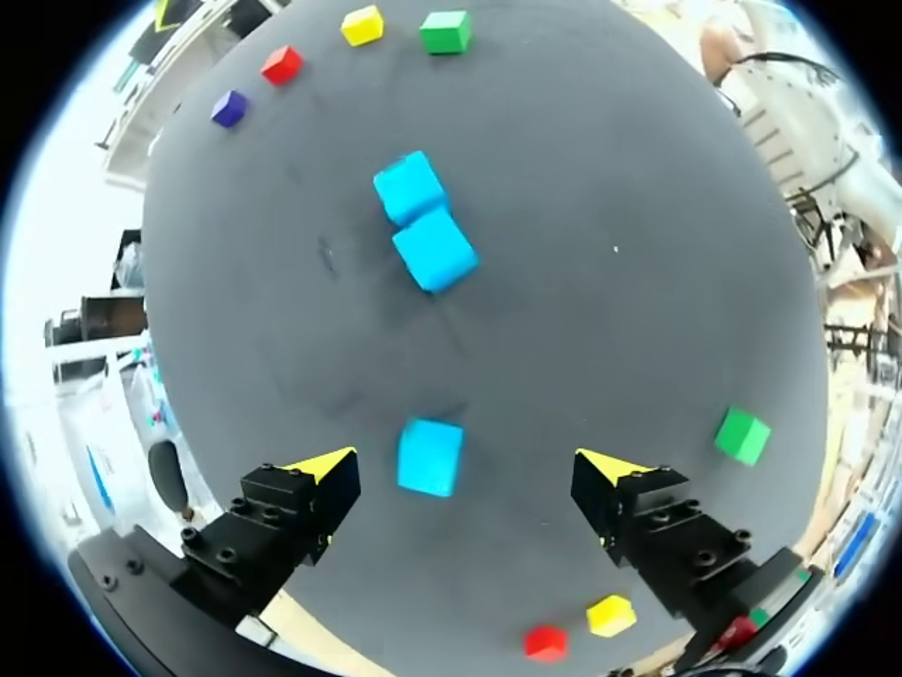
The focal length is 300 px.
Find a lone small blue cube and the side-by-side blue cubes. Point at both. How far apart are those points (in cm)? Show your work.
Lone small blue cube: pixel (430, 456), depth ≈ 14.9 cm
Side-by-side blue cubes: pixel (436, 253), depth ≈ 13.8 cm
Offset in the image plane ≈ 10.3 cm
Depth offset = 14.9 − 13.8 = 1.1 cm
Straight-line distance = √(offset in the image plane² + depth offset²) = √(10.3² + 1.1²) = 10.4 cm
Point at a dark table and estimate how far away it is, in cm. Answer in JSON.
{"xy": [633, 210], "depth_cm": 14.8}
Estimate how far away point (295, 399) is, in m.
0.19
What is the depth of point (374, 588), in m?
0.20
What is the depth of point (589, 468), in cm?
8.9
